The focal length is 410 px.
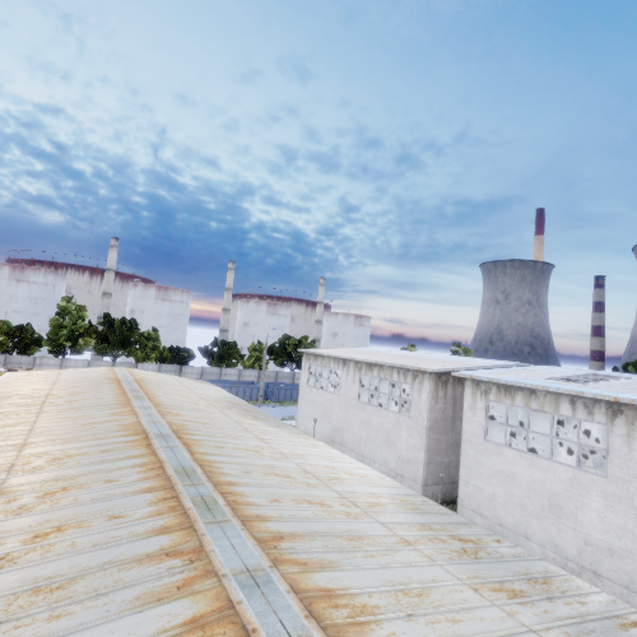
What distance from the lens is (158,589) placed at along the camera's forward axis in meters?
5.40

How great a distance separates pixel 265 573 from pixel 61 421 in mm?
11343

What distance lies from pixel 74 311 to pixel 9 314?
95.3 feet

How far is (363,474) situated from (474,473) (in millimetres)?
11354

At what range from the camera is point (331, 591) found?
5765mm

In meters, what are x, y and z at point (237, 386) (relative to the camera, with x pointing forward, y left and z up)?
(54.12, 10.81, -9.05)

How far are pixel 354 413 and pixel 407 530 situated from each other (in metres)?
22.4

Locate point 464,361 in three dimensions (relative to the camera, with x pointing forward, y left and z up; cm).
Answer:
(2930, -1024, -302)

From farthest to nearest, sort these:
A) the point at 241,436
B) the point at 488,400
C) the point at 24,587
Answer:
the point at 488,400 > the point at 241,436 > the point at 24,587

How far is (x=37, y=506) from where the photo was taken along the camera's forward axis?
765 cm

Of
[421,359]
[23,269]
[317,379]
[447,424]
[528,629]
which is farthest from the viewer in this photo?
[23,269]

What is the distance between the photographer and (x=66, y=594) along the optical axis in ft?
17.3

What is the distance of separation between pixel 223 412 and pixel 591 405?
15657 mm

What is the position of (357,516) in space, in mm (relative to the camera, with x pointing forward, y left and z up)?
(8983, -811, -4245)

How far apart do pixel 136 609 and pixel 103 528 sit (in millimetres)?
2342

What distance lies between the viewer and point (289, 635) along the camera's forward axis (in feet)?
15.5

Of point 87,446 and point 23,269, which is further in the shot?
point 23,269

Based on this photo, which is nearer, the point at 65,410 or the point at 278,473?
the point at 278,473

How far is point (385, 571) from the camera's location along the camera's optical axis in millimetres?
6737

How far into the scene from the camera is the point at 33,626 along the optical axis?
4.74 meters

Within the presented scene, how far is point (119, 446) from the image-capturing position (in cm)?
1117

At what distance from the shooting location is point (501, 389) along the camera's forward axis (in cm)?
2075

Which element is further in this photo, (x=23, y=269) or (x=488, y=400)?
(x=23, y=269)
